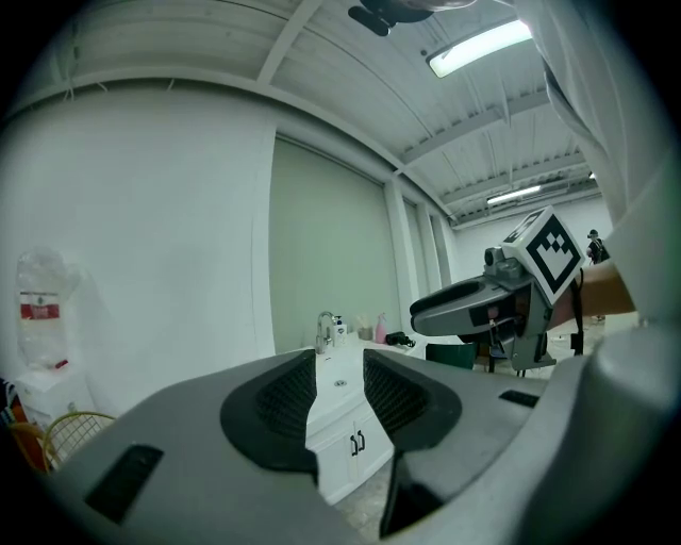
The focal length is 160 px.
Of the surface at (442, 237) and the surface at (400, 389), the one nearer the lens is the surface at (400, 389).
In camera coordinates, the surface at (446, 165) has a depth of 2.05 m.
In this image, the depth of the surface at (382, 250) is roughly 1.86 m.
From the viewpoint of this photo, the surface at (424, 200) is 2.65 m away.
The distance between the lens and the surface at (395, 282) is 1.94 m.
